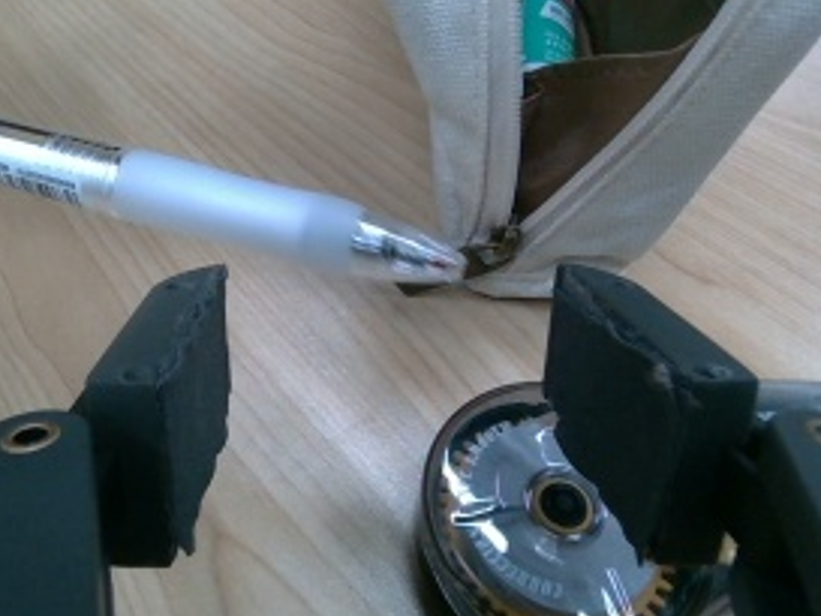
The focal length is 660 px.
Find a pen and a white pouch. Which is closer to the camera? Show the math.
Pen: pixel (166, 193), depth ≈ 10.0 cm
White pouch: pixel (578, 148), depth ≈ 12.7 cm
Compare the depths: 10.0 < 12.7
Answer: pen
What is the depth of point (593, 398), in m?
0.081
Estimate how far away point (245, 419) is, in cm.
13.8
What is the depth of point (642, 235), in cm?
13.7
